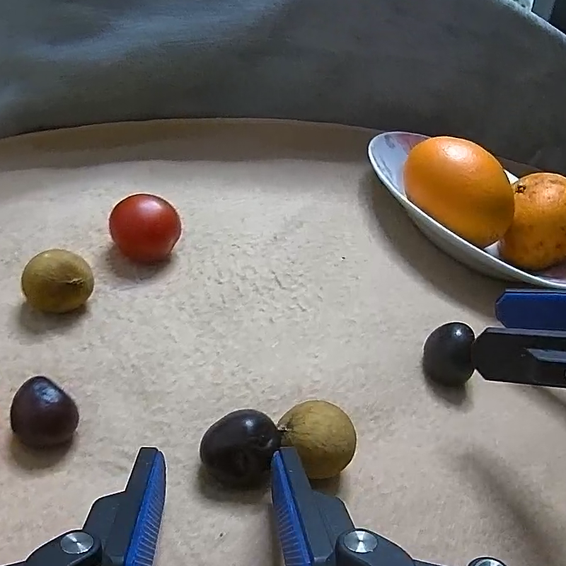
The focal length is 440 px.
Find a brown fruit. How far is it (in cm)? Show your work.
Pixel: (316, 440)
Edge pixels: (296, 404), (345, 469)
Size in the image = sqrt((345 - 296)^2 + (469 - 404)^2) = 81 px
Real size ≈ 2.5 cm
Depth = focal length * real size / size in the image = 440 * 2.5 / 81 = 13.6 cm
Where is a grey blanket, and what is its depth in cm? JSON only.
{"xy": [156, 18], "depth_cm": 20.6}
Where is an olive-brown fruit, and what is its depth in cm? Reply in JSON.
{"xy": [56, 279], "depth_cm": 15.9}
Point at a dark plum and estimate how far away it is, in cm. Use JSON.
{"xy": [239, 449], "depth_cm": 12.2}
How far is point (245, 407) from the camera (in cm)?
15.3
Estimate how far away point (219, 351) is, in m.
0.168
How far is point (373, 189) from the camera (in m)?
0.272
